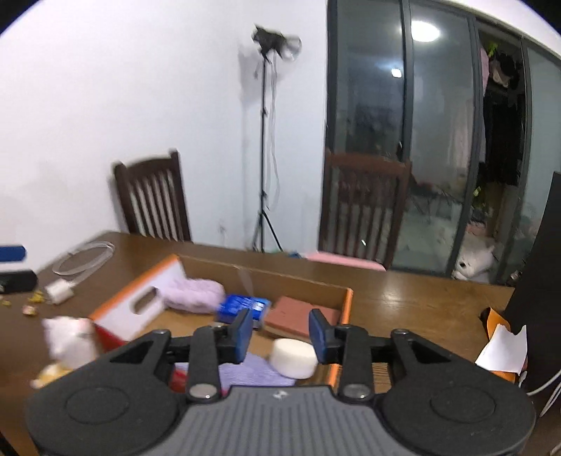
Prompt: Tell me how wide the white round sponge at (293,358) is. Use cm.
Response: Around 6.0 centimetres.

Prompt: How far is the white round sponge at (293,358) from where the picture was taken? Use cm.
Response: Around 29.5 centimetres.

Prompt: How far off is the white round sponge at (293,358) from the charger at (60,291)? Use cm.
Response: Around 51.0 centimetres.

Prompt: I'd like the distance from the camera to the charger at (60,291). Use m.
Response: Around 0.408 metres.

